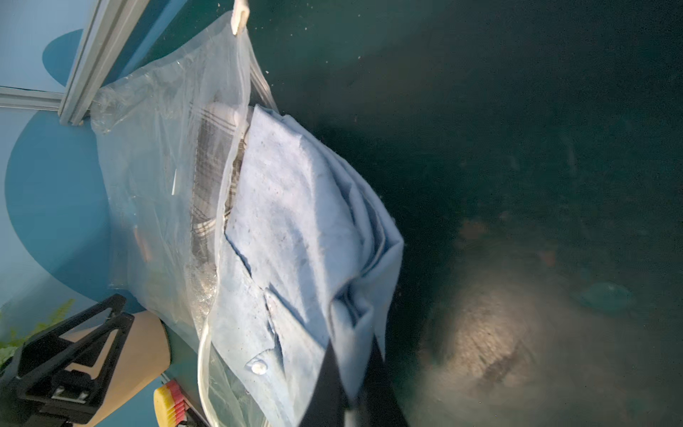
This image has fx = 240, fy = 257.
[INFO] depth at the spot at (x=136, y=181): 21.7 inches
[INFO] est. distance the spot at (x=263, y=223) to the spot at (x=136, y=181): 22.0 inches
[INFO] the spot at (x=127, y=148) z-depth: 21.9 inches
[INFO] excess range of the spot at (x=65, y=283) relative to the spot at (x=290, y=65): 14.9 inches
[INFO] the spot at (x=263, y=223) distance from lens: 7.0 inches
